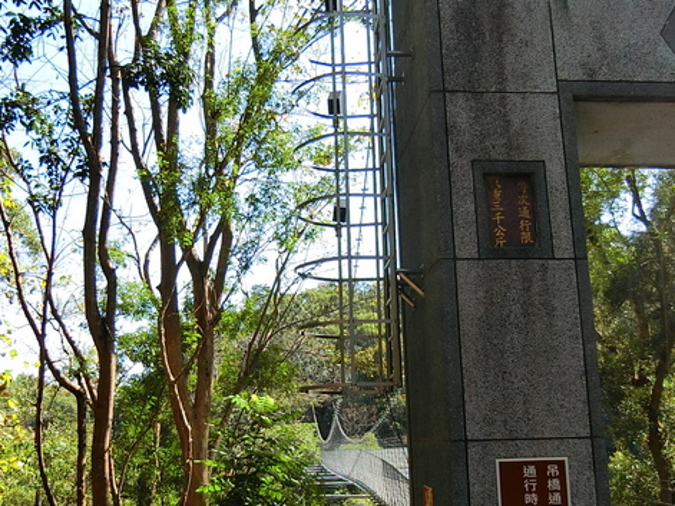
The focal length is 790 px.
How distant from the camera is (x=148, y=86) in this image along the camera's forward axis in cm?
738

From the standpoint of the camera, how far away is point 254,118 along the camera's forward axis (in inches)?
321

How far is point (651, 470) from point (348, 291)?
10.8 metres

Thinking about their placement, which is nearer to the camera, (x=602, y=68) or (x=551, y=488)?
(x=551, y=488)

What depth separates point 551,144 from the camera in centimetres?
485

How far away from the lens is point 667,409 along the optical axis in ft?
47.6

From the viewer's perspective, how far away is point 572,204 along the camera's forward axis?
4783 mm

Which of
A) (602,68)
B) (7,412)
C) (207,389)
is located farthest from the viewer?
(7,412)

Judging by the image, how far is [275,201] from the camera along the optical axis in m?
8.55

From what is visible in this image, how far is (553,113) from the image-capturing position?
4908 millimetres

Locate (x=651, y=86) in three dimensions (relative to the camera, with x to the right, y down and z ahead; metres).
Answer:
(1.96, -1.01, 5.12)

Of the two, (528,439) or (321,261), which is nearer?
(528,439)

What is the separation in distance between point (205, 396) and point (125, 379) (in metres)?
2.24

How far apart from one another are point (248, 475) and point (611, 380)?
9676 mm

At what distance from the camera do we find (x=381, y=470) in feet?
36.0

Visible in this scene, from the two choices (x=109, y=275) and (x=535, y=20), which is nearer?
(x=535, y=20)

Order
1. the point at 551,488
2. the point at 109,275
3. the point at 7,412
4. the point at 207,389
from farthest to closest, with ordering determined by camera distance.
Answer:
the point at 7,412 → the point at 207,389 → the point at 109,275 → the point at 551,488

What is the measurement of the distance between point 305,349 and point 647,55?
8654mm

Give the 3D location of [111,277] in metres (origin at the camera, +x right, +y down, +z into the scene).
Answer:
(-1.82, 0.21, 6.43)

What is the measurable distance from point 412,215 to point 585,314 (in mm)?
1416

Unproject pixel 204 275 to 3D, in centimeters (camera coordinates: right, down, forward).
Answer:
(-149, 28, 892)

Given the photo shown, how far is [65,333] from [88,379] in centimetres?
48

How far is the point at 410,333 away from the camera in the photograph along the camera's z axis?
17.9 feet
